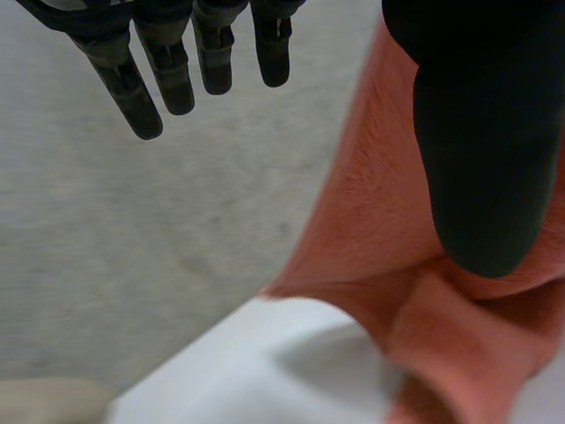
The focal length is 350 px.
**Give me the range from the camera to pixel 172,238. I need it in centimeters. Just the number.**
55.7

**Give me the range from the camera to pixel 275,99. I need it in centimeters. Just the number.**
69.4

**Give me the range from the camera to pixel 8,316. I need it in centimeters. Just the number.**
43.8

